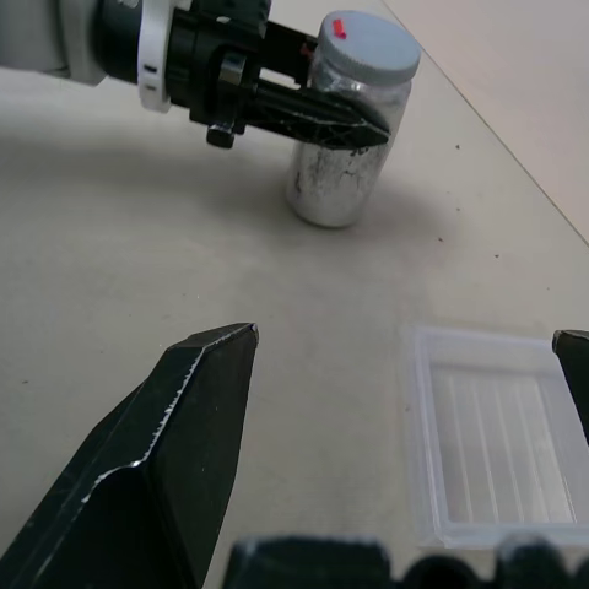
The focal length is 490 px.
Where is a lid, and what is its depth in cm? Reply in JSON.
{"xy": [366, 46], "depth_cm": 23.2}
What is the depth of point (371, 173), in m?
0.270
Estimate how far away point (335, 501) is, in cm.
20.6
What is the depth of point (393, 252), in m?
0.300
